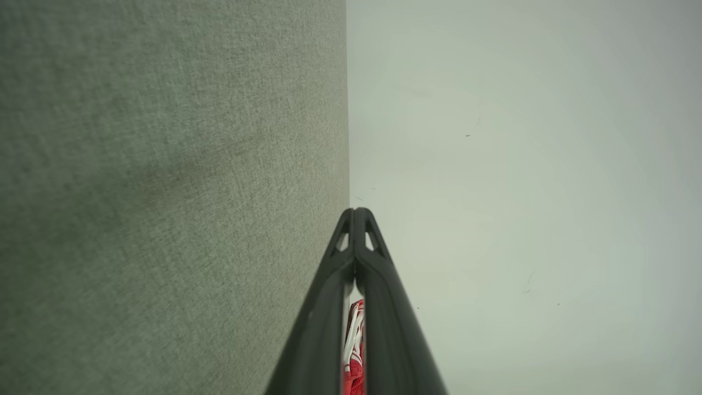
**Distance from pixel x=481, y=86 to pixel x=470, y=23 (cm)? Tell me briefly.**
Straight-line distance, pixel x=470, y=23 to pixel x=481, y=86: 9.9 centimeters.

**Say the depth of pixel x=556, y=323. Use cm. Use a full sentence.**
The camera sees pixel x=556, y=323 at a depth of 54.5 centimeters.

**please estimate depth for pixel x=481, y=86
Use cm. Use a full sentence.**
Relative to the camera, pixel x=481, y=86 sits at a depth of 44.4 centimeters.

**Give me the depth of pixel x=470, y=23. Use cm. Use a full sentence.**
From where the picture was taken, pixel x=470, y=23 is about 40.6 centimeters away.

